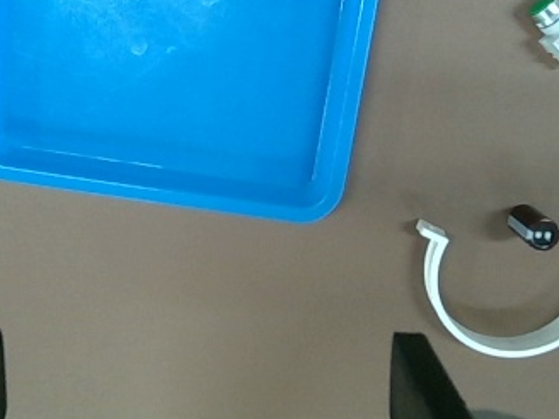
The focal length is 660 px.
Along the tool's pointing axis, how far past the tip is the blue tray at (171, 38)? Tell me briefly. The blue tray at (171, 38): 427 millimeters.
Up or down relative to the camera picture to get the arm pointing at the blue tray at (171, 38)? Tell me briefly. Looks like up.
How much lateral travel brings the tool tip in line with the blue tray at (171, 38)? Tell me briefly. Estimate: 50 millimeters to the left.
